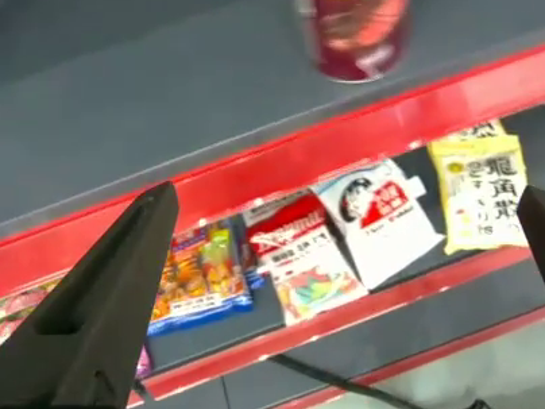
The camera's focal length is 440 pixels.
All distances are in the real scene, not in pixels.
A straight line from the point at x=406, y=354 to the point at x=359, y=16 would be 0.867 meters long.
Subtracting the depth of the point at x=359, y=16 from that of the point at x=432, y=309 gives 0.729 meters.
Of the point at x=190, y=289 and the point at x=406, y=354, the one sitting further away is the point at x=406, y=354.
